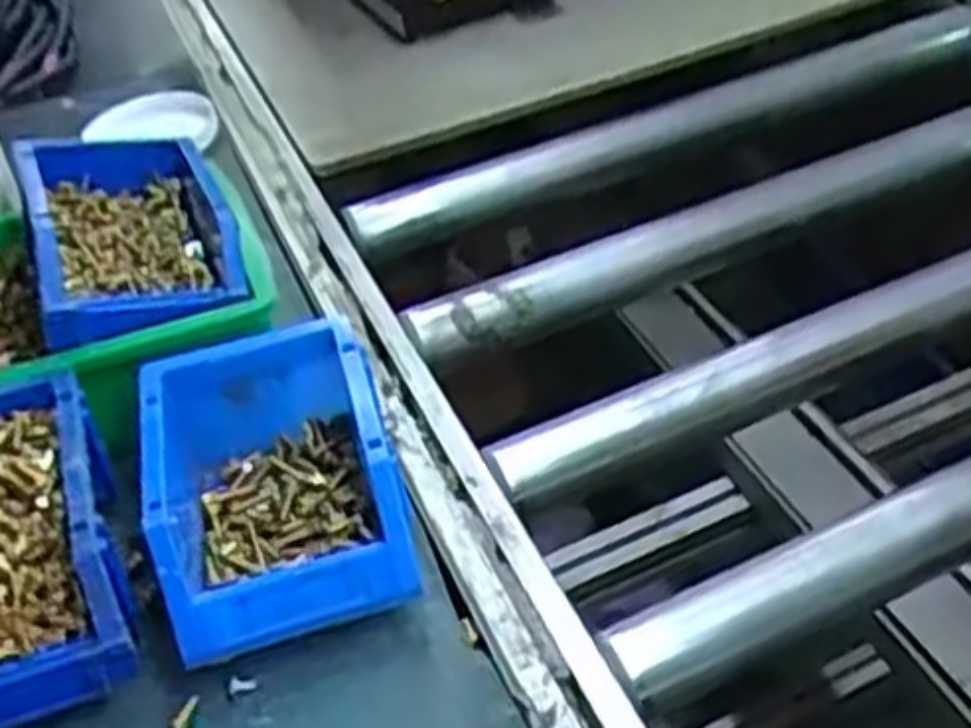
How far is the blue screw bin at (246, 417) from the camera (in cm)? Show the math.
Edges: (223, 342), (309, 633)
True size: about 14.9 cm
Apparent size = sqrt((309 - 223)^2 + (633 - 342)^2) = 303 px
Focal length: about 1200 px
Distance = focal length * true size / apparent size = 1200 * 14.9 / 303 = 59.0 cm
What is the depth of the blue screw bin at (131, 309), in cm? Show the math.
Edges: (55, 139), (98, 341)
True size: about 11.9 cm
Apparent size = sqrt((98 - 55)^2 + (341 - 139)^2) = 207 px
Distance = focal length * true size / apparent size = 1200 * 11.9 / 207 = 69.0 cm
